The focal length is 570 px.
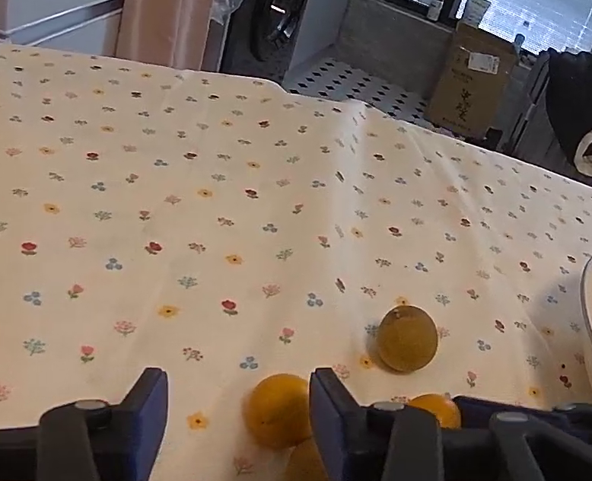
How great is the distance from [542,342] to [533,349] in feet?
0.04

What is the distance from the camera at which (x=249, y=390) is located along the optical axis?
20.0 centimetres

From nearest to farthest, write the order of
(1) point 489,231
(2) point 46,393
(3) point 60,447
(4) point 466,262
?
(3) point 60,447
(2) point 46,393
(4) point 466,262
(1) point 489,231

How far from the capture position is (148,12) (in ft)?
3.40

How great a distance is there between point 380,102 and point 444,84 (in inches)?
11.66

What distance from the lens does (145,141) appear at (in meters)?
0.31

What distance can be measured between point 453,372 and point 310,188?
124mm

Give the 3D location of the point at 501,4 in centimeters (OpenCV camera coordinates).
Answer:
(99.9, -111.5, 241.0)

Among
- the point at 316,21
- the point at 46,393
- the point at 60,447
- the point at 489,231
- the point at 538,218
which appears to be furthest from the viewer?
the point at 316,21

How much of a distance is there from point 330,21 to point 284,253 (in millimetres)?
2402

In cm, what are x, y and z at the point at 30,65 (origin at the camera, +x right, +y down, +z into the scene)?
(-18.4, -12.4, 35.2)

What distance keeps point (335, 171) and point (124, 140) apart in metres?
0.12

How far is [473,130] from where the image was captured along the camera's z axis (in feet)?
7.74

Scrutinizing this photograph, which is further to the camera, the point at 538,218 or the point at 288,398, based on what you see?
the point at 538,218

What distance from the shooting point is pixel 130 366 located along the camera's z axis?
193mm

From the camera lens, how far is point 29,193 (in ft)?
0.80

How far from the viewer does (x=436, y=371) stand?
23.6 centimetres

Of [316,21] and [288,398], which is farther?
[316,21]

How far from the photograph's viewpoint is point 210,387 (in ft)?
0.64

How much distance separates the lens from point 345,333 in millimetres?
233

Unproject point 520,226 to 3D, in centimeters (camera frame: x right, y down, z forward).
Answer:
(15.4, -1.0, 36.6)

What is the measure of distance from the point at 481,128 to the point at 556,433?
2430 mm

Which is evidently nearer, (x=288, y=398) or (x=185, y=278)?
(x=288, y=398)
